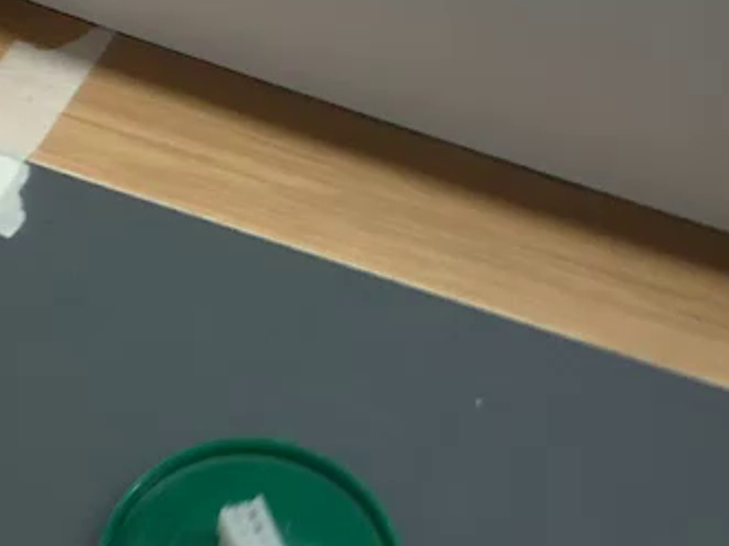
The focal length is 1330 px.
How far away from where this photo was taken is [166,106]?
0.471m

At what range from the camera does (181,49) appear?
1.594 feet

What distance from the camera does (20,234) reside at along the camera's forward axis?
1.403 ft

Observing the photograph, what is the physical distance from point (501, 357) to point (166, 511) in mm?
121

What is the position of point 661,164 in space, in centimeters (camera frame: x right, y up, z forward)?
(10.0, 3.7, 45.8)

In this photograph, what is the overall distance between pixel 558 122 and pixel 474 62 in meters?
0.036

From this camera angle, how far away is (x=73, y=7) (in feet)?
1.594

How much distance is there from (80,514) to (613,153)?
21.5 centimetres

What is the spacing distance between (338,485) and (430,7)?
15.7 centimetres

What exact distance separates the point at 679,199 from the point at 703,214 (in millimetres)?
10

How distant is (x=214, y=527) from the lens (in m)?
0.374

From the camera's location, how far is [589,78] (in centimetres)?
43.7

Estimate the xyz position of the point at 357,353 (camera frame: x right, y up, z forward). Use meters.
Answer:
(-0.002, -0.025, 0.421)

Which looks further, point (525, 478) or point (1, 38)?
point (1, 38)

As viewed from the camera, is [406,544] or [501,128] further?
[501,128]

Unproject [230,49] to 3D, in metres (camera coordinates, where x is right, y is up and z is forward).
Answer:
(-0.048, 0.080, 0.477)

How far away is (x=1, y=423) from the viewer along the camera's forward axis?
387 mm

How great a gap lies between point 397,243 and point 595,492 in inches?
4.17

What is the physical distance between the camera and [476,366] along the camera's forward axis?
42.6cm

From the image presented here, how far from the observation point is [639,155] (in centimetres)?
45.7
